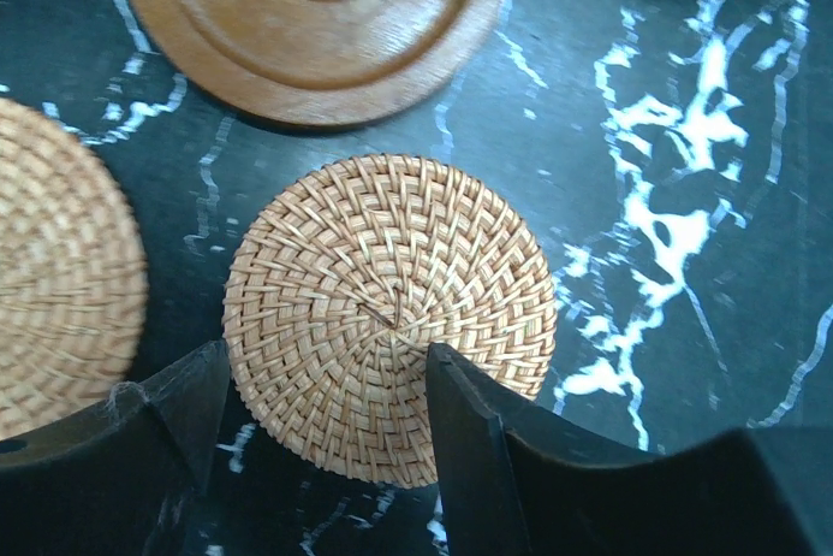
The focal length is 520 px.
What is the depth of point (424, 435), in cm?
15.1
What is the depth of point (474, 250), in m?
0.145
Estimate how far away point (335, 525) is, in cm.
16.3
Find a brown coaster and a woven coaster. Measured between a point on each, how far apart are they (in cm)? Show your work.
Brown coaster: at (316, 63), depth ≈ 14.3 cm
Woven coaster: at (390, 264), depth ≈ 14.5 cm
Offset in the image plane ≈ 5.9 cm
Depth offset = 14.5 - 14.3 = 0.2 cm
Total distance = √(offset in the image plane² + depth offset²) = √(5.9² + 0.2²) = 5.9 cm
